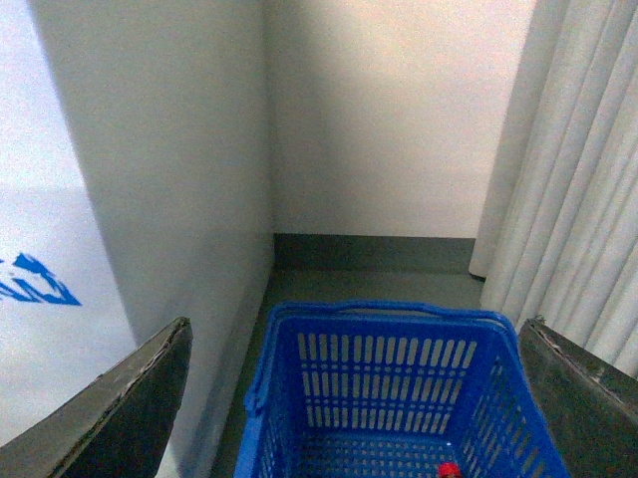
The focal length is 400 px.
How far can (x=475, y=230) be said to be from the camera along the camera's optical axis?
86.8 centimetres

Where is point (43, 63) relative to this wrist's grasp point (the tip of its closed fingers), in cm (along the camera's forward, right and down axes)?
(8.4, -13.7, -10.7)

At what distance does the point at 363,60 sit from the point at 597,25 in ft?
1.10

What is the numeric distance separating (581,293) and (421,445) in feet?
1.08

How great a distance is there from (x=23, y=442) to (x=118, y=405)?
0.045 feet

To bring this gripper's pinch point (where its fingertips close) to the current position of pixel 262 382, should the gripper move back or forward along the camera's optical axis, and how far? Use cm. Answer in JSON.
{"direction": "forward", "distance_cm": 32.8}

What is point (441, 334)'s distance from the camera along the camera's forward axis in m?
0.53

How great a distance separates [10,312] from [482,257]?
2.690 feet

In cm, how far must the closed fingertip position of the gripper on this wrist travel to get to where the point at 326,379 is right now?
57.7

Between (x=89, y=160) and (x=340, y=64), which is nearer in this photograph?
(x=89, y=160)

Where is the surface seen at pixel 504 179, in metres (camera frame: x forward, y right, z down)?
(0.749, 0.351, -0.122)

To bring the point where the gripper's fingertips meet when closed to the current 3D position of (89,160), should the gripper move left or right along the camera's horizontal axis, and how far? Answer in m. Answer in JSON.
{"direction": "left", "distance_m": 0.135}

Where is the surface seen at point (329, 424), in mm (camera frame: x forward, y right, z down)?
(642, 16, 294)

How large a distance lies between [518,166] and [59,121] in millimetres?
731

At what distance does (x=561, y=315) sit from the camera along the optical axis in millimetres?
564

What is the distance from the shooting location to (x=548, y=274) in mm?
608

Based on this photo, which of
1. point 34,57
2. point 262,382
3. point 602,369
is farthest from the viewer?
point 262,382

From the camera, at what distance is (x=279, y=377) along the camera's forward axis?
1.648 ft

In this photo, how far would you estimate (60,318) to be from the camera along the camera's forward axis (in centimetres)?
26.7

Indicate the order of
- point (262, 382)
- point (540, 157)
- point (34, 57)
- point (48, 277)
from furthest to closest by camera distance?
point (540, 157) > point (262, 382) > point (48, 277) > point (34, 57)

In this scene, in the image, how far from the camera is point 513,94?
0.66 metres

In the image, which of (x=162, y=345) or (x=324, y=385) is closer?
(x=162, y=345)

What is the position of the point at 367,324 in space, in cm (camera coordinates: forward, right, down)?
(52.8, 6.4, 10.7)

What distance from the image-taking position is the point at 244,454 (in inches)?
14.42

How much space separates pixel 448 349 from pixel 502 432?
0.18 meters

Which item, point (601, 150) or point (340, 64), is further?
point (340, 64)

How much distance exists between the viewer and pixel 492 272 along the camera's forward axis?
775 millimetres
